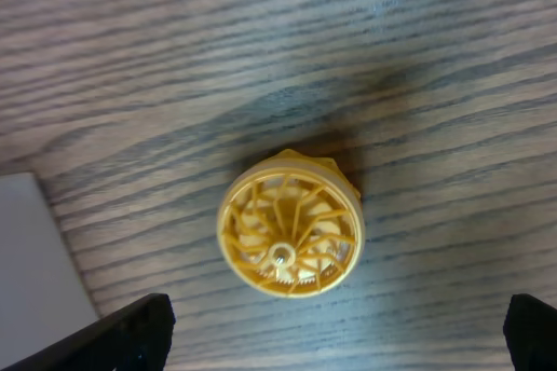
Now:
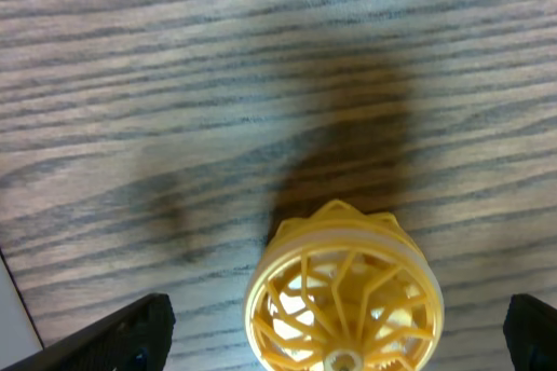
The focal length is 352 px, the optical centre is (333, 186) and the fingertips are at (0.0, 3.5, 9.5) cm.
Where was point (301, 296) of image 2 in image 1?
[254, 213]
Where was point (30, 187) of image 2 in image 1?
[66, 150]
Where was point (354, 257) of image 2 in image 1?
[289, 181]
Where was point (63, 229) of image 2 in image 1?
[90, 182]
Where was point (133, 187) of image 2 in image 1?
[138, 146]
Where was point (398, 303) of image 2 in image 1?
[323, 214]
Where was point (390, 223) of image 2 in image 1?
[330, 164]
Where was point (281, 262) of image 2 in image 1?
[238, 188]
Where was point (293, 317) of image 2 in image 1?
[251, 230]
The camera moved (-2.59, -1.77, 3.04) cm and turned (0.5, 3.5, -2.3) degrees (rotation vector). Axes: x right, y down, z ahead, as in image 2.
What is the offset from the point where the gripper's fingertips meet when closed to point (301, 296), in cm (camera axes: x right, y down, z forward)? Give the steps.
In image 1: (254, 213)
Lens distortion: small
Without the rotation = (254, 213) rotated by (-0.5, -3.5, 2.3) degrees = (230, 213)
Disparity in y = 213 - 296 = -83 px
Pixels from centre = 213 - 186 = 27 px
Depth = (focal length * move down - pixels from centre * move ahead) / disparity = (352 * (-1.77) - 27 * 3.04) / (-83) = (-623.04 - 82.08) / (-83) = -705.12 / (-83) = 8.5 cm
Right of the camera = (x - centre x) * depth / focal length = (301 - 333) * 8.5 / 352 = -0.8 cm
Down from the camera = (y - centre y) * depth / focal length = (296 - 186) * 8.5 / 352 = 2.7 cm
From the fingertips = (right, down, depth) - fingertips = (-0.8, 2.7, 8.5) - (0.0, 3.5, 9.5) = (-0.8, -0.8, -1.0) cm
Between the fingers? maybe
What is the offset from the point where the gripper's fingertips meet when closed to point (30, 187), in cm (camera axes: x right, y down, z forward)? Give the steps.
In image 1: (66, 150)
Lens distortion: small
Without the rotation = (66, 150) rotated by (-0.5, -3.5, 2.3) degrees = (32, 140)
Disparity in y = 140 - 187 = -47 px
Pixels from centre = 140 - 186 = -46 px
Depth = (focal length * move down - pixels from centre * move ahead) / disparity = (352 * (-1.77) - (-46) * 3.04) / (-47) = (-623.04 - (-139.84)) / (-47) = -483.2 / (-47) = 10.3 cm
Right of the camera = (x - centre x) * depth / focal length = (30 - 333) * 10.3 / 352 = -8.9 cm
Down from the camera = (y - centre y) * depth / focal length = (187 - 186) * 10.3 / 352 = 0.0 cm
From the fingertips = (right, down, depth) - fingertips = (-8.9, 0.0, 10.3) - (0.0, 3.5, 9.5) = (-8.9, -3.5, 0.8) cm
Between the fingers? no
